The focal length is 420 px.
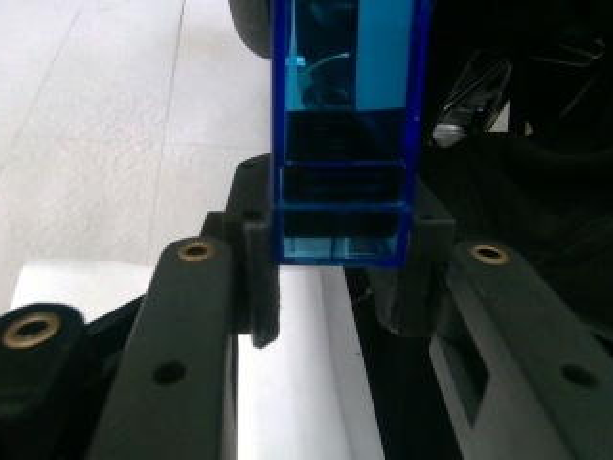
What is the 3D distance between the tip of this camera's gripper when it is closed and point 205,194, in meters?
0.164

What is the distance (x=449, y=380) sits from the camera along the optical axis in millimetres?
83

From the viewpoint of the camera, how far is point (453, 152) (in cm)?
35.0

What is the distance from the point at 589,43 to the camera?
0.376 meters

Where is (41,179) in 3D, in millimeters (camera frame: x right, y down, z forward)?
(-159, -30, 242)

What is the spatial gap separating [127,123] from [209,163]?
0.069 metres

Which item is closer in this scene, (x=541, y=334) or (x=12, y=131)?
(x=541, y=334)

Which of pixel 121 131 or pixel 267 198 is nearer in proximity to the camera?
pixel 267 198

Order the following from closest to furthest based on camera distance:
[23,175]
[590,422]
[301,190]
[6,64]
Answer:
1. [590,422]
2. [301,190]
3. [23,175]
4. [6,64]

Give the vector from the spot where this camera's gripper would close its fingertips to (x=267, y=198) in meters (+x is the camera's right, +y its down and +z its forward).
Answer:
(-0.010, -0.003, -0.013)

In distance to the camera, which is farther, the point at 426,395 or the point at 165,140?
the point at 165,140

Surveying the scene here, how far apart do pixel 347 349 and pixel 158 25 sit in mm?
341

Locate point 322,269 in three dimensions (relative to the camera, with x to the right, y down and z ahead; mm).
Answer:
(9, 23, 239)

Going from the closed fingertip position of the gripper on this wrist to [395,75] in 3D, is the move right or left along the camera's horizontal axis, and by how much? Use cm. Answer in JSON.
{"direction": "right", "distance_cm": 1.7}

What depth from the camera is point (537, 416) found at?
0.172 feet

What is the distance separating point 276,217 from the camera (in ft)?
0.288

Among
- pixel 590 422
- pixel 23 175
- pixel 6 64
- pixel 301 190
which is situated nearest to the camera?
pixel 590 422

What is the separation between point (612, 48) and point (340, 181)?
42.0cm

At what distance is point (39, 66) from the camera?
1.019ft

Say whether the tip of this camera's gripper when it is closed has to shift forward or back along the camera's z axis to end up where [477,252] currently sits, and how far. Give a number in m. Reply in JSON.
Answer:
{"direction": "back", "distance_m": 0.023}

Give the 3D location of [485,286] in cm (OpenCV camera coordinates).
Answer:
(3.1, 1.0, 7.4)

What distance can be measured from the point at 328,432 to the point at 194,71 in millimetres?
292

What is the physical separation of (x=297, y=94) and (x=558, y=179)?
265 mm

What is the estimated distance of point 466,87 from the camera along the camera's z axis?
2.801 feet

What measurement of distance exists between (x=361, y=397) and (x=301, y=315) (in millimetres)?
49

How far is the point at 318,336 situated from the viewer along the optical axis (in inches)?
8.30

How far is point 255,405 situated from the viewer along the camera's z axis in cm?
18.3
